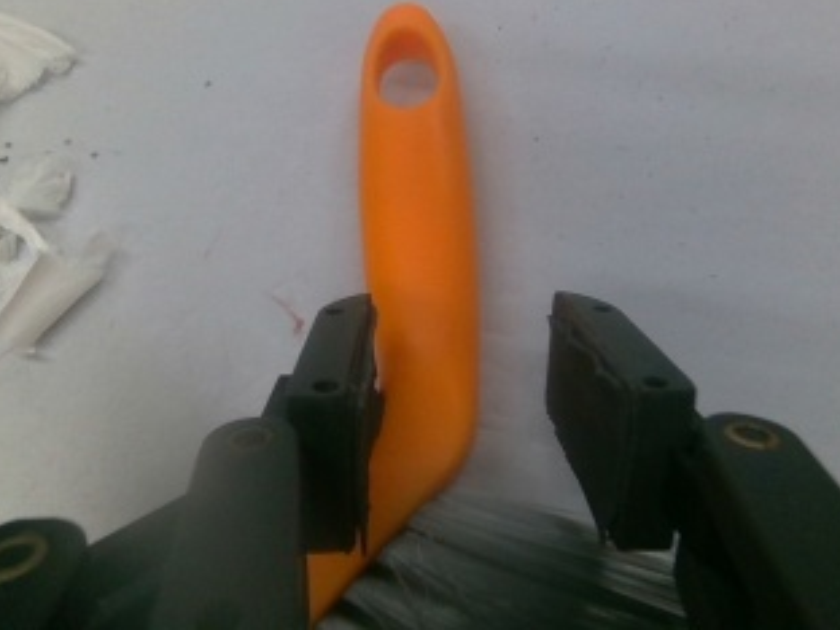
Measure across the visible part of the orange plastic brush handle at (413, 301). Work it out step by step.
Actual size ~ 10.4 cm
Endpoints: (388, 539), (442, 33)
Apparent size = sqrt((442 - 388)**2 + (539 - 33)**2) = 509 px
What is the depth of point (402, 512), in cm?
10.2
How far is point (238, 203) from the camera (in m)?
0.15
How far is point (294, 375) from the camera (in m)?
0.07
